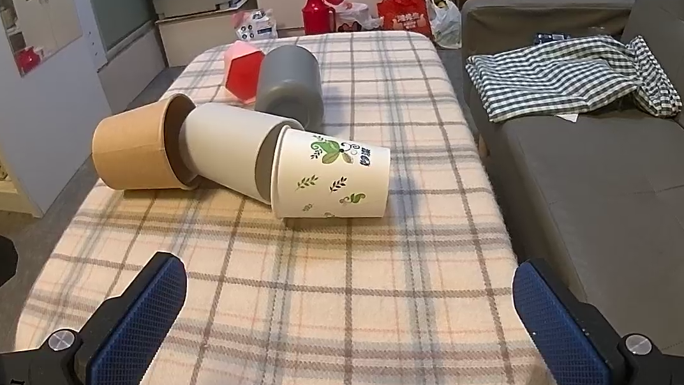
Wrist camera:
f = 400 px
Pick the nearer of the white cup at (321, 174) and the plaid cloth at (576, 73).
white cup
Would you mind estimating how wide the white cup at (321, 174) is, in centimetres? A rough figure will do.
6
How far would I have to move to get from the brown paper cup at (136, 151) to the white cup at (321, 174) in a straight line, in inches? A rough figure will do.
6
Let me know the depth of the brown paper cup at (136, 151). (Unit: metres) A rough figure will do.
0.29
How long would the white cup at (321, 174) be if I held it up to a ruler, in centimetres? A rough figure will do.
8
